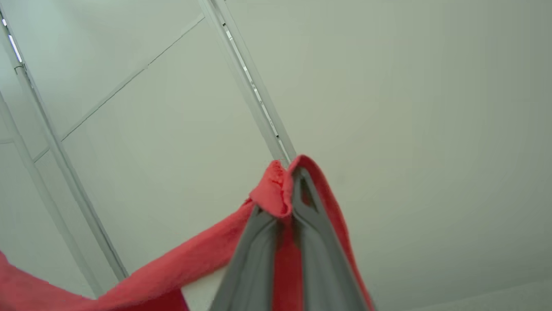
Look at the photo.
Quick one: depth of pixel (150, 222) in cm? Tell me briefly. Answer: It's about 102 cm away.
How far does the camera sit from pixel (53, 147) in cm? Tell me briefly. Answer: 107 cm from the camera.
Is the camera more than 73 cm away from pixel (82, 281)? Answer: Yes
